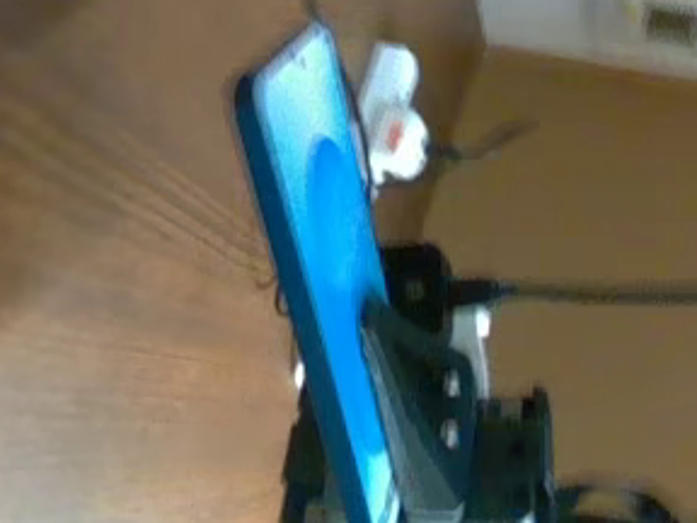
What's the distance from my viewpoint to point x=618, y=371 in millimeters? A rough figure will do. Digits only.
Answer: 977
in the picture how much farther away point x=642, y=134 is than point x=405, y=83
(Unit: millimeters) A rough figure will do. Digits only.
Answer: 339
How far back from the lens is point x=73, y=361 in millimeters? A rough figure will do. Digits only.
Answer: 387
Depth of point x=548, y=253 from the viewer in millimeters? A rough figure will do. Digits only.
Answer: 1039
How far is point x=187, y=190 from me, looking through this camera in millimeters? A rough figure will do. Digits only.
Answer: 447
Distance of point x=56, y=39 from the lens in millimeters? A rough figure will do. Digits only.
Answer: 313
